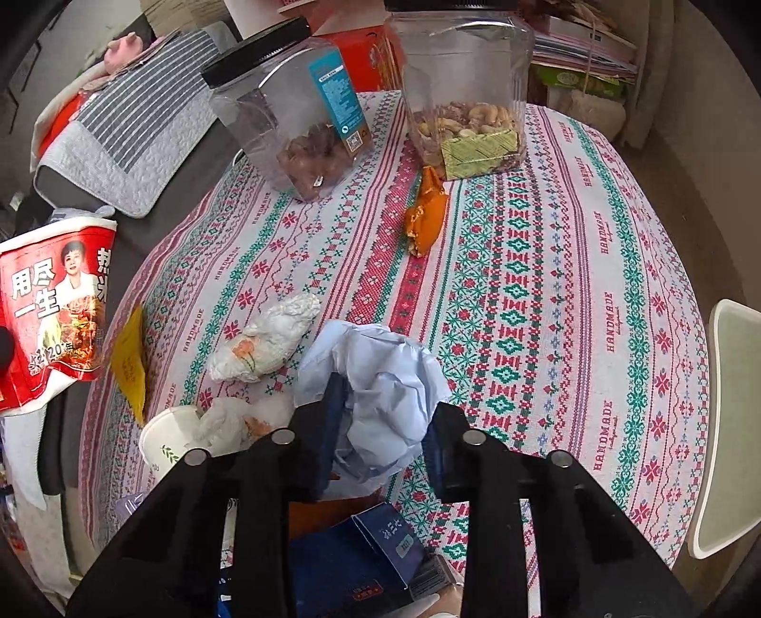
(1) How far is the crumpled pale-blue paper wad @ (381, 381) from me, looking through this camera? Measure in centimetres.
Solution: 9.6 centimetres
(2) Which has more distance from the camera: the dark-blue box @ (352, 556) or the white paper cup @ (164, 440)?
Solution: the white paper cup
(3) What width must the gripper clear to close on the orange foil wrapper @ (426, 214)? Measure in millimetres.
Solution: 26 millimetres
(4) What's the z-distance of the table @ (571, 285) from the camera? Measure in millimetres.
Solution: 164 millimetres
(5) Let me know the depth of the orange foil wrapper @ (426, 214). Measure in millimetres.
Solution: 196 millimetres
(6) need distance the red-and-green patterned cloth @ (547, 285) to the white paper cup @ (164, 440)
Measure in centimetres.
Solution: 25.8 centimetres
